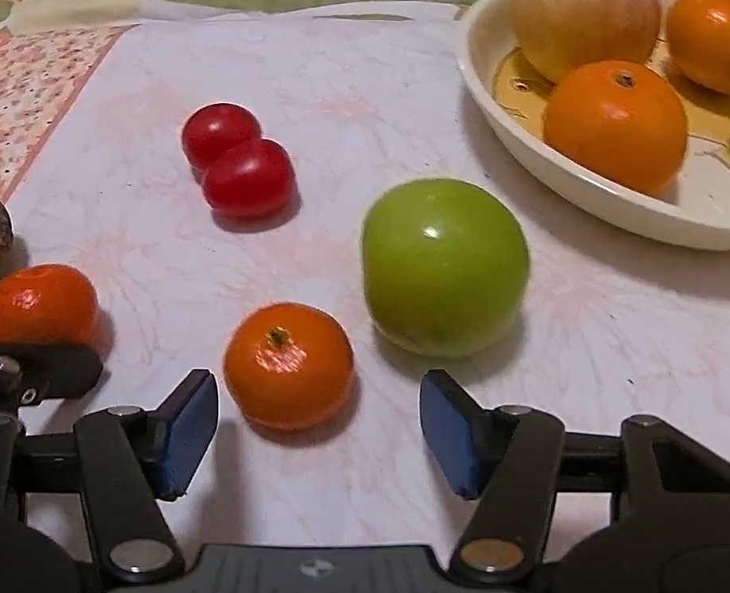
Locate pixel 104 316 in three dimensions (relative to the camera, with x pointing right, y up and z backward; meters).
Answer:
(-0.093, -0.008, -0.199)

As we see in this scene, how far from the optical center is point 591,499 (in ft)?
0.48

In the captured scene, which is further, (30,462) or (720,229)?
(720,229)

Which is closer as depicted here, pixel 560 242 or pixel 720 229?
pixel 720 229

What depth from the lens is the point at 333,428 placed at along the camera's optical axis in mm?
174

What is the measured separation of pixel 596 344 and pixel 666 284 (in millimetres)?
42

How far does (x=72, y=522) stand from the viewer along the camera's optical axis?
14.0 cm

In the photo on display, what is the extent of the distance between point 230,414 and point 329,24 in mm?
239

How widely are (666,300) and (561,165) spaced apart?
0.06m

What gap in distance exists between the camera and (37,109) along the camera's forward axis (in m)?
0.28

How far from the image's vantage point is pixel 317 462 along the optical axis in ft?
0.55

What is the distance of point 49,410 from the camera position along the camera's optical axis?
0.575ft

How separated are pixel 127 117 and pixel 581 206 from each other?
0.706ft

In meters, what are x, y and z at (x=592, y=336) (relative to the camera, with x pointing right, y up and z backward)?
(0.076, -0.014, -0.189)

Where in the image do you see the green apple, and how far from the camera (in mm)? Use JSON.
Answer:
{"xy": [444, 266], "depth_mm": 157}

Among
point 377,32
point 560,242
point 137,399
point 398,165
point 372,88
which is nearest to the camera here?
point 137,399

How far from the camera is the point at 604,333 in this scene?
189 millimetres

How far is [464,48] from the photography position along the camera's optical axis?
23.6cm
